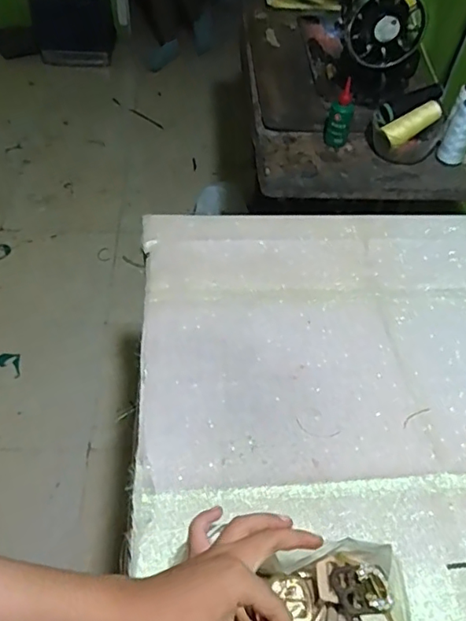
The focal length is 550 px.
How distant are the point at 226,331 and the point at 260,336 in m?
0.04

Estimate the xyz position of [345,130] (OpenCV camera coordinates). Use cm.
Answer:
(19.6, -31.3, 95.5)

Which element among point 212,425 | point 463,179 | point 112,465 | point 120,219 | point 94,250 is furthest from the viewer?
point 120,219

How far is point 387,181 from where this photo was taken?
3.066 feet

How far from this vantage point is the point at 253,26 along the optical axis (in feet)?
3.94

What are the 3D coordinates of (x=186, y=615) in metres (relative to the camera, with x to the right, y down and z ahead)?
(-0.030, 0.197, 0.362)

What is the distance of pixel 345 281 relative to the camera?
0.77 meters

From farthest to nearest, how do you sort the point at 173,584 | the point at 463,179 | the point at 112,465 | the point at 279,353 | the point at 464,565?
the point at 112,465 > the point at 463,179 > the point at 279,353 > the point at 464,565 > the point at 173,584

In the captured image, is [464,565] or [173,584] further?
[464,565]

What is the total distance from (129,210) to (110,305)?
523mm

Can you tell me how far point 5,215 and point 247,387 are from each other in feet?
4.90

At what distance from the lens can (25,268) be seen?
1763 millimetres

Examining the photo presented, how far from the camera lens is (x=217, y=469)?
59.1cm

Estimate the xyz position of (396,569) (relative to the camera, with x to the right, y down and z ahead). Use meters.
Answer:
(0.140, 0.222, 0.481)

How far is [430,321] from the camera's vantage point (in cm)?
73.6

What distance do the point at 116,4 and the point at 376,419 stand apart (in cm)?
236.9

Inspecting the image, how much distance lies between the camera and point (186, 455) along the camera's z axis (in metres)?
0.60

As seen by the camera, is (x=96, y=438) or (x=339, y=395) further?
(x=96, y=438)

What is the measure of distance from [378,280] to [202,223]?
0.882 ft

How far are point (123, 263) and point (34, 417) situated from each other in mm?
576

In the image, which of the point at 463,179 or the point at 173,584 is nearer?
the point at 173,584

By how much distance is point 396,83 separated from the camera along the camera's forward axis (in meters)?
1.02

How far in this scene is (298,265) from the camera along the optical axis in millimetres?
782
